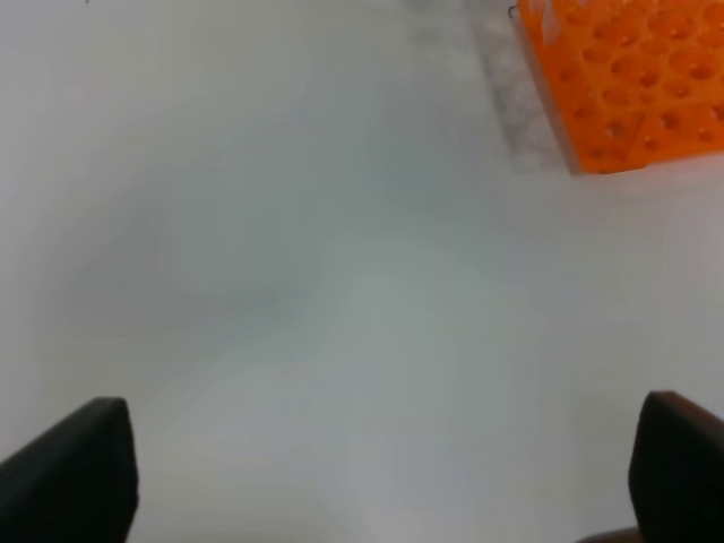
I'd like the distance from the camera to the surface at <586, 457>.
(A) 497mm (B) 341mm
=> B
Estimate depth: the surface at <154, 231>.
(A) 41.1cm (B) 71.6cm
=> A
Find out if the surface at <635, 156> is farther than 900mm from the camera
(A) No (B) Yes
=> A
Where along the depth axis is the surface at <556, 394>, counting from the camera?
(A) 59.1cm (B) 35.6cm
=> B
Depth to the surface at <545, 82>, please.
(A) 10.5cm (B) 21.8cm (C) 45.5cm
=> C
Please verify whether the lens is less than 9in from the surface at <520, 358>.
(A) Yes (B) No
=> B
